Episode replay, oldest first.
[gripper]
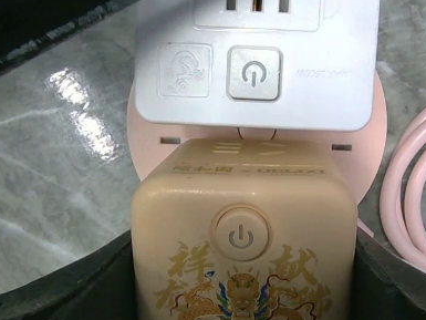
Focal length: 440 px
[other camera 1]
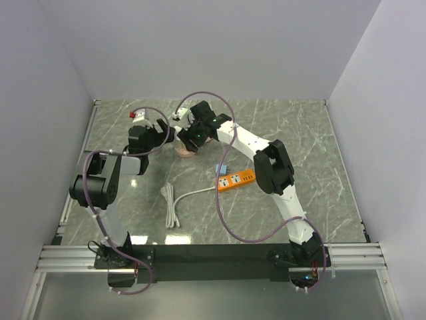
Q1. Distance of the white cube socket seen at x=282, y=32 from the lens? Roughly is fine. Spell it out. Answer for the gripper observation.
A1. Ten centimetres

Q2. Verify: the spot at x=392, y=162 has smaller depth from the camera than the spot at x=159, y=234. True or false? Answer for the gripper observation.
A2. False

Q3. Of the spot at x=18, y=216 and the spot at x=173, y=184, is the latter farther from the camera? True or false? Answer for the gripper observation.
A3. False

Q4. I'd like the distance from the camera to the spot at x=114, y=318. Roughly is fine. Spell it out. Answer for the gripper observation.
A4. Eleven centimetres

